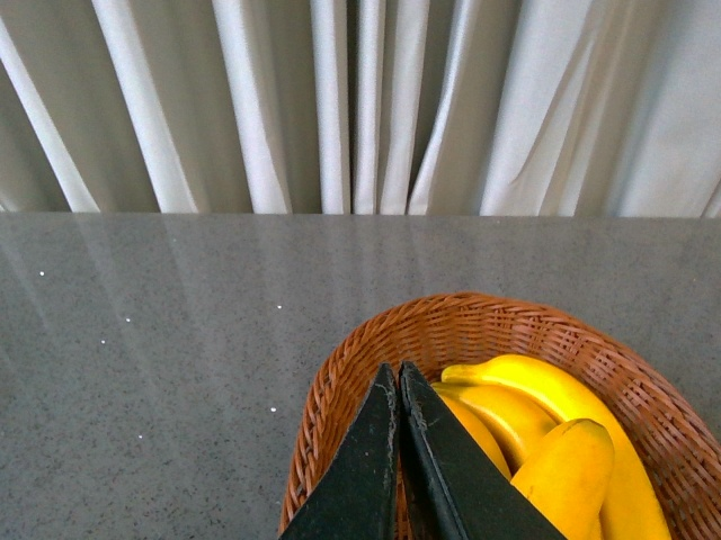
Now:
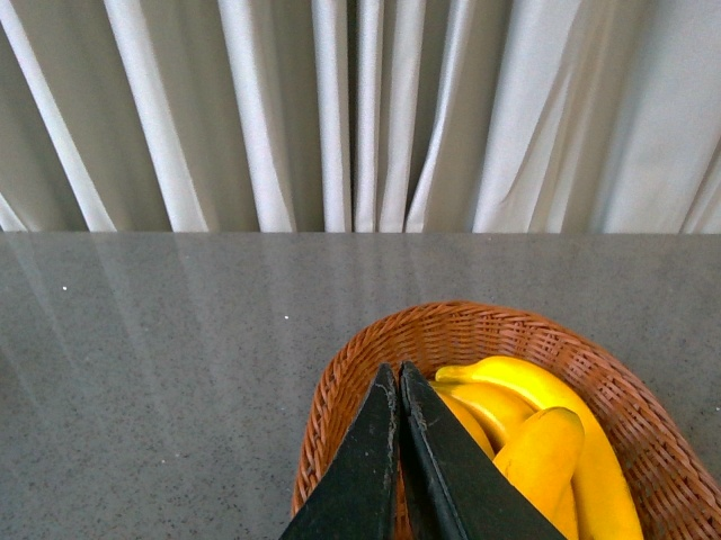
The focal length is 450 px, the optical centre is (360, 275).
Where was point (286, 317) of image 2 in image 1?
[279, 307]
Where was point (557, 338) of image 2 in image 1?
[576, 335]
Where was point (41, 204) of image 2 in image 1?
[18, 182]
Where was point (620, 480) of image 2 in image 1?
[652, 502]
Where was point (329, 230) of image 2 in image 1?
[326, 211]
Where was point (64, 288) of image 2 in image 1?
[42, 273]
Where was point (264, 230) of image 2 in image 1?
[257, 210]
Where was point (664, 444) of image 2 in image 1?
[702, 461]
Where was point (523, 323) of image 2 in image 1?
[539, 318]
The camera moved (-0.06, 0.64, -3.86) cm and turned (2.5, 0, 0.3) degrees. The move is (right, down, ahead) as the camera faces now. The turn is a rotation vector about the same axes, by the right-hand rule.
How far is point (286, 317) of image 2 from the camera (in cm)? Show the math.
Same point in image 1: (279, 307)
Lens distortion: small
Corrected for the turn = (279, 307) rotated by (-2.5, 0, -0.3) degrees = (279, 327)
Disparity in y = 327 - 317 = 10 px
Pixels from centre = 327 - 275 = 52 px
Depth = (focal length × move down - pixels from centre × move ahead) / disparity = (450 × 0.64 - 52 × (-3.86)) / 10 = (288 - (-200.72)) / 10 = 488.72 / 10 = 48.9 cm
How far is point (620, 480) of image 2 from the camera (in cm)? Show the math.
Same point in image 1: (652, 502)
Lens distortion: small
Corrected for the turn = (652, 502) rotated by (-2.5, 0, -0.3) degrees = (660, 526)
Disparity in y = 526 - 480 = 46 px
Pixels from centre = 526 - 275 = 251 px
Depth = (focal length × move down - pixels from centre × move ahead) / disparity = (450 × 0.64 - 251 × (-3.86)) / 46 = (288 - (-968.86)) / 46 = 1256.86 / 46 = 27.3 cm
